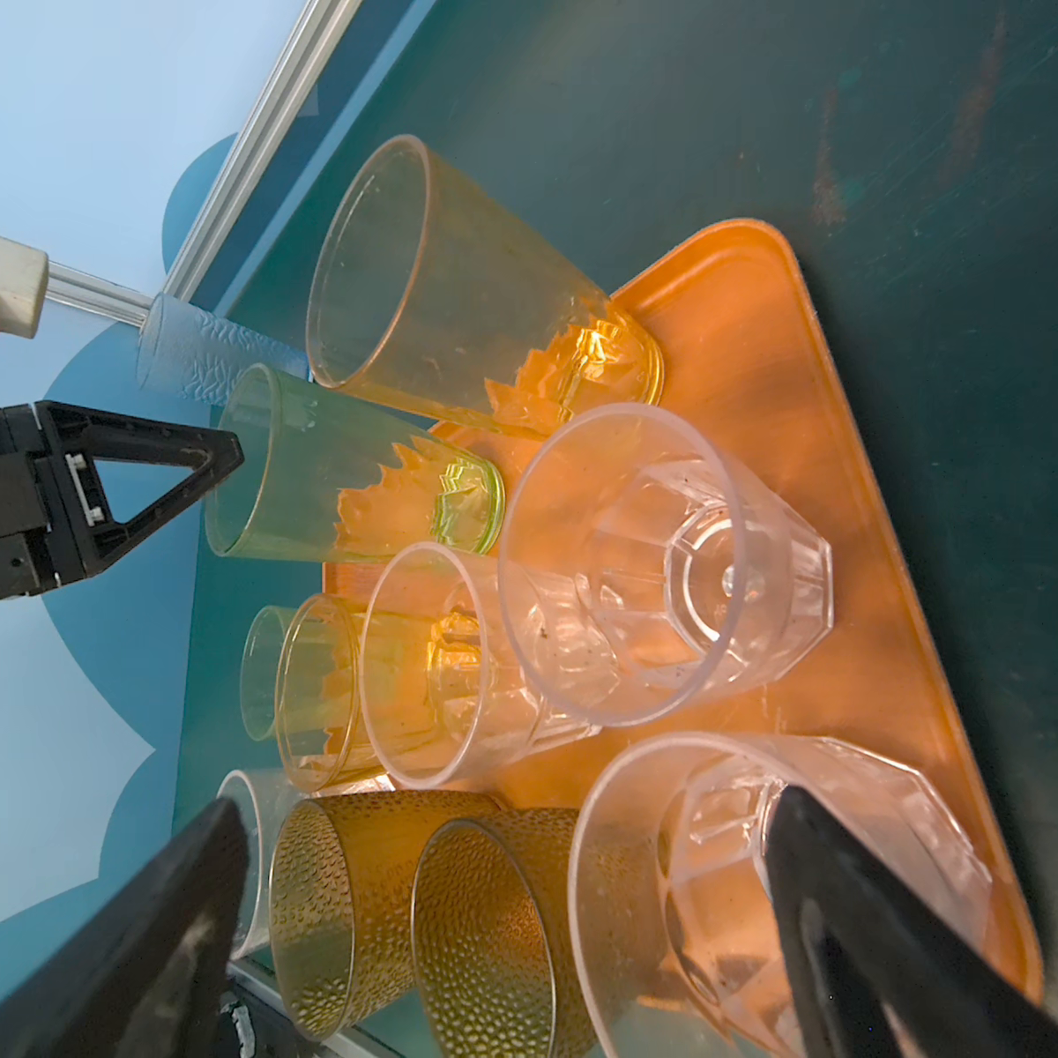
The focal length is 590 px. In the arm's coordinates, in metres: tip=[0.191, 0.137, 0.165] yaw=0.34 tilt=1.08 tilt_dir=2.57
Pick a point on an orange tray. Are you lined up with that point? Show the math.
Orange tray: at (719, 299)
Spot straight below the gripper: (838, 751)
Error right in the image ≈ -0.022 m
Error up in the image ≈ 0.169 m
Image right, in the arm's axes = (cos(yaw), sin(yaw)) = (cos(0.34), sin(0.34)) = (0.943, 0.333)
Image up, in the arm's axes = (-sin(yaw), cos(yaw)) = (-0.333, 0.943)
Move = error right × image right + error up × image up = -0.022 × (0.943, 0.333) + 0.169 × (-0.333, 0.943) = (-0.077, 0.152) m
Target = tip + move = (0.191, 0.137) + (-0.077, 0.152) = (0.114, 0.289) m
Length of the move = √((-0.077)² + 0.152²) = 0.170 m
Lined up (within 0.02 m)? 0.170 ≥ 0.02, so no
